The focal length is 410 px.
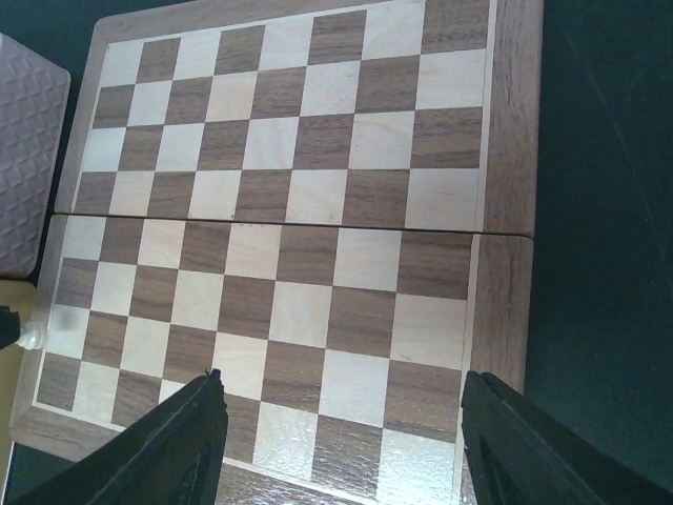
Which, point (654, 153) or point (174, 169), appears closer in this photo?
point (654, 153)

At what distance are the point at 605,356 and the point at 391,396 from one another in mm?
93

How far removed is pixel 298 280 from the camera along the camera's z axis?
0.20m

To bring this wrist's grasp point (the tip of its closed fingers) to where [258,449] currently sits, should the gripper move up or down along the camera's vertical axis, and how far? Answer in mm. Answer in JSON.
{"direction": "down", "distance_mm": 60}

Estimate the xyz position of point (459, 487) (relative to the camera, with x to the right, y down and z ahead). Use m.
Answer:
(0.051, 0.094, 0.164)

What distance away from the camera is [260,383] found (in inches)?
7.90

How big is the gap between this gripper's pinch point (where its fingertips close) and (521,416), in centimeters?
4.0

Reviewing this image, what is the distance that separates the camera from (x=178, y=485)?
7.3cm

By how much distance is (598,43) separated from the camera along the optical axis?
0.20m

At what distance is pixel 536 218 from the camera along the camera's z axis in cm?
19.3

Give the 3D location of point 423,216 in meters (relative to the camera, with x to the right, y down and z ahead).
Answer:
(0.041, -0.017, 0.186)

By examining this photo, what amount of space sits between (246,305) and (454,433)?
0.11 metres

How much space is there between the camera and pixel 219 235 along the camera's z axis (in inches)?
8.75

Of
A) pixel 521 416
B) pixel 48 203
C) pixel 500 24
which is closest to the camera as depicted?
pixel 521 416

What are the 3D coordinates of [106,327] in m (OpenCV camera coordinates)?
(-0.132, 0.043, 0.239)

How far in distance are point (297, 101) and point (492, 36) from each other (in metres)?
0.10

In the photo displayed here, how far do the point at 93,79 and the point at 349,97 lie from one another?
191 millimetres

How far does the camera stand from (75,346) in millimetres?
245

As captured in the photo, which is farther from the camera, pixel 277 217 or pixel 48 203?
pixel 48 203

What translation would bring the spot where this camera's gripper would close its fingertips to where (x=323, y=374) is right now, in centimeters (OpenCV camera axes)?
(-0.7, 2.2, 9.5)

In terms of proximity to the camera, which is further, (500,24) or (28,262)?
(28,262)

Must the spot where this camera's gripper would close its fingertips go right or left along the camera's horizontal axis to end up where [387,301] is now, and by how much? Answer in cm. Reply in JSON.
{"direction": "right", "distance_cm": 2.2}

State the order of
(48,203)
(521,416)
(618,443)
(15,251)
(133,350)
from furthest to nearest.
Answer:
1. (48,203)
2. (15,251)
3. (133,350)
4. (618,443)
5. (521,416)

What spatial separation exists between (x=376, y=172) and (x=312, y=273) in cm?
5.8

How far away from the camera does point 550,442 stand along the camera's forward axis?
2.37 inches

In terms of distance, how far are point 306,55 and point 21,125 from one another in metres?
0.22

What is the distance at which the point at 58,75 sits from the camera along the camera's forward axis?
0.32 metres
